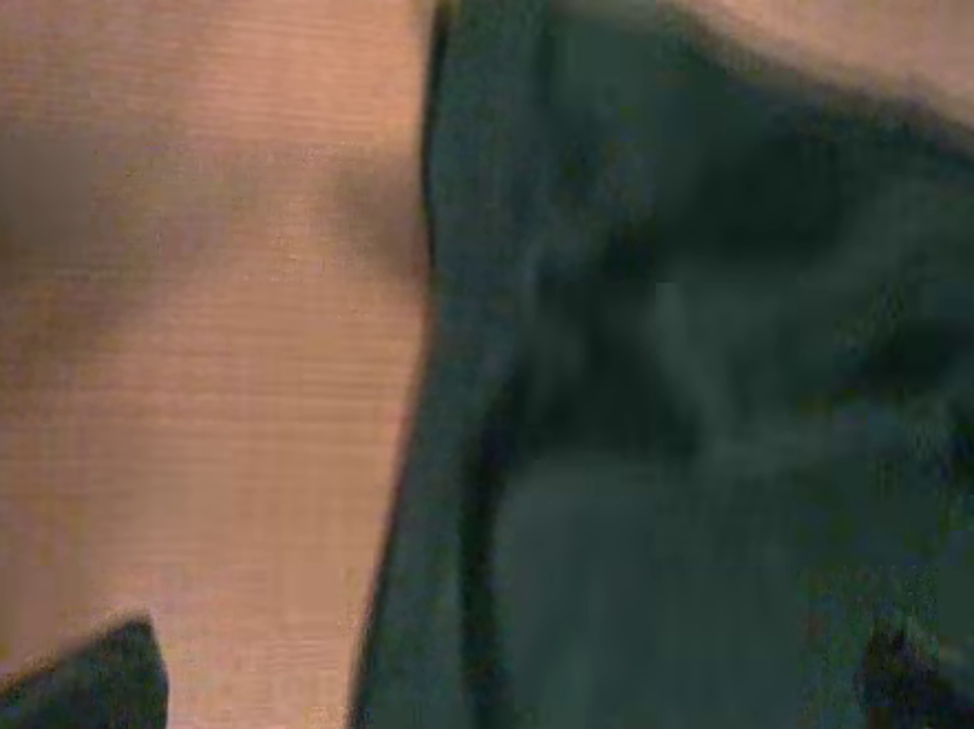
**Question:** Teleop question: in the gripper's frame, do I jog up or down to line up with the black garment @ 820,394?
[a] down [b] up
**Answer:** a

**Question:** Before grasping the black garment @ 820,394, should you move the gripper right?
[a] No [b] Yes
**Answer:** b

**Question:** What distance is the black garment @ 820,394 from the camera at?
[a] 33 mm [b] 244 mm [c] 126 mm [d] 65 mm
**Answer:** b

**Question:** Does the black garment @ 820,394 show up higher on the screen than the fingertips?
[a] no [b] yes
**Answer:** b

